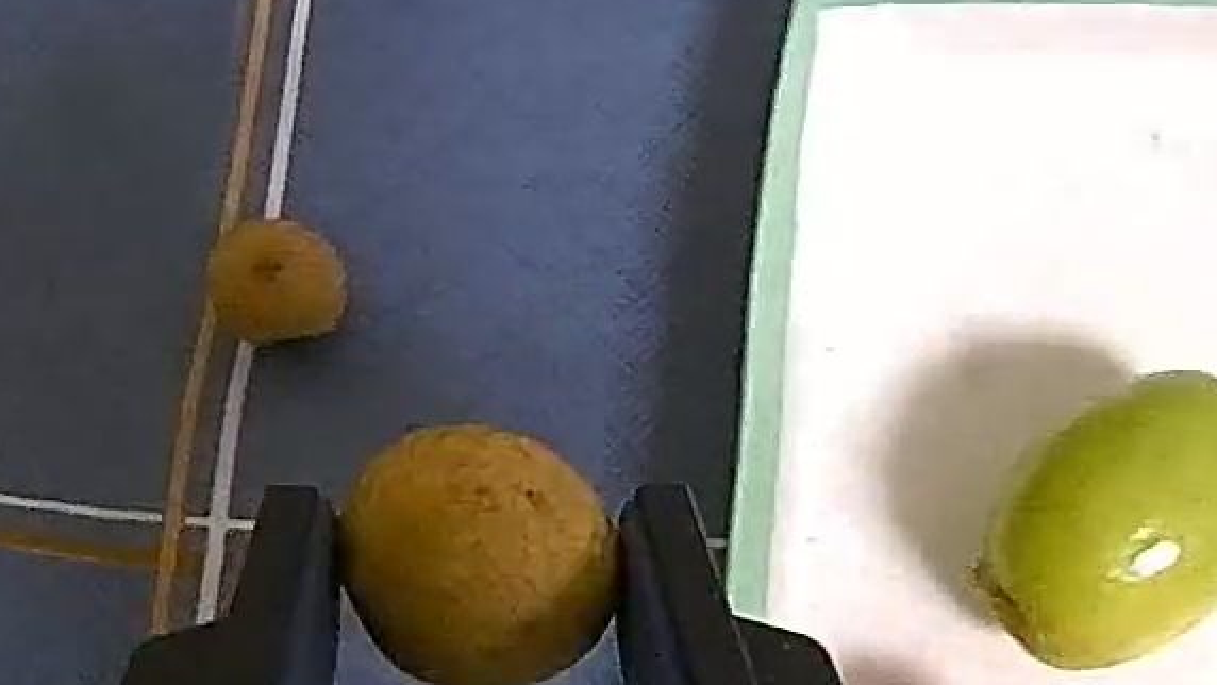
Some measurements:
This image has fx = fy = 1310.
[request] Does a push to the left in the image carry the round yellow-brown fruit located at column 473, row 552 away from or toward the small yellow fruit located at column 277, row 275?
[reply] toward
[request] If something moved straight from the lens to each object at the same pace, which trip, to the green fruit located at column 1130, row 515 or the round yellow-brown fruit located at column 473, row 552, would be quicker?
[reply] the round yellow-brown fruit
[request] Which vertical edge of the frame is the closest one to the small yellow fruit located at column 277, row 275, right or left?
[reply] left
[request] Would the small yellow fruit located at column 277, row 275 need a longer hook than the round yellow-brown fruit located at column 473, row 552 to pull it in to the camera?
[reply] yes
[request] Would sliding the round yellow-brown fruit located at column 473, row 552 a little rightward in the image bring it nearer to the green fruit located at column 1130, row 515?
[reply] yes
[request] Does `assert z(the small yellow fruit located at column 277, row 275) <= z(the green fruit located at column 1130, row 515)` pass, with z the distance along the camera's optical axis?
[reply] no
